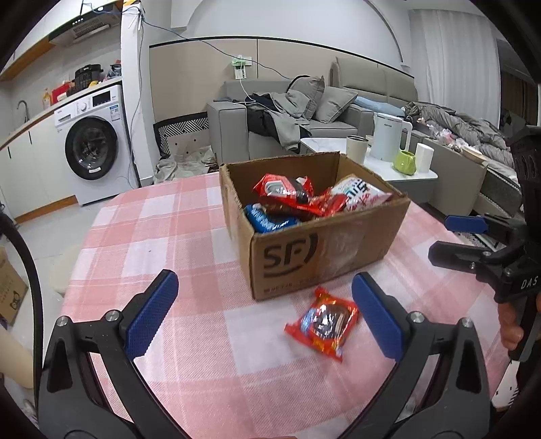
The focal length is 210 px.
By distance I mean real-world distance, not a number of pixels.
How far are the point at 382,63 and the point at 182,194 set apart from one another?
4.439 m

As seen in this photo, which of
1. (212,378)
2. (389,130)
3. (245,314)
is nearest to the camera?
(212,378)

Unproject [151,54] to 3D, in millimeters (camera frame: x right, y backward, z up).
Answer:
(-1460, -1812, 2033)

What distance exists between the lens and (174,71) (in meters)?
2.073

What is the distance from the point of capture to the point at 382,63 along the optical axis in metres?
2.813

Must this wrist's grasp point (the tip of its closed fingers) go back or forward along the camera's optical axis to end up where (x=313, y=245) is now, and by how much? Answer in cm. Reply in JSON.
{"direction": "forward", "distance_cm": 10.0}

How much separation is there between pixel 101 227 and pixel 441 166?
1825 mm

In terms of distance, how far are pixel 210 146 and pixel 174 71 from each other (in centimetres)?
118.3

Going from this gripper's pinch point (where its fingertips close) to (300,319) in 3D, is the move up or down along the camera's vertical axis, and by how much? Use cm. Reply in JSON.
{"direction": "down", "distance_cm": 8.9}

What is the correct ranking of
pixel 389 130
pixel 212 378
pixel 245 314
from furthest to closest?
1. pixel 389 130
2. pixel 245 314
3. pixel 212 378

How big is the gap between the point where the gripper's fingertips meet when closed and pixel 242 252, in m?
0.133

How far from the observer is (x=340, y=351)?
0.182 metres

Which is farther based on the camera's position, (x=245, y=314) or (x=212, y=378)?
(x=245, y=314)

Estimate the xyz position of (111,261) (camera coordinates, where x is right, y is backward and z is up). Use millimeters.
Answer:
(-303, -323, -98)

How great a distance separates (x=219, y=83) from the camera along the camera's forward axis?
2378mm

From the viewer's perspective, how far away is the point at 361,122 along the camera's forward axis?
2.026 m

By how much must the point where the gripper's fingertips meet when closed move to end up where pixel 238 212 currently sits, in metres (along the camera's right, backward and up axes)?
(-0.031, -0.112, 0.034)

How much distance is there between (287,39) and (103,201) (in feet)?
10.495

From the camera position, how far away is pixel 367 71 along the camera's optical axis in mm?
2712

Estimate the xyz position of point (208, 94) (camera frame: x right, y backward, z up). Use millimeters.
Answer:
(-751, -2395, 1578)

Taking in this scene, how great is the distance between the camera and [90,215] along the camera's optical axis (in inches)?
58.79

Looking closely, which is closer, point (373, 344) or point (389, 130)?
point (373, 344)

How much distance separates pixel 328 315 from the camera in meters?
0.212

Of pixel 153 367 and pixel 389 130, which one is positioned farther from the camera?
pixel 389 130

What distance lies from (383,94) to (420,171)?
3.030 metres

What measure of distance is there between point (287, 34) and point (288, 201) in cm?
331.9

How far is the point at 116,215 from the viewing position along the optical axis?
451 mm
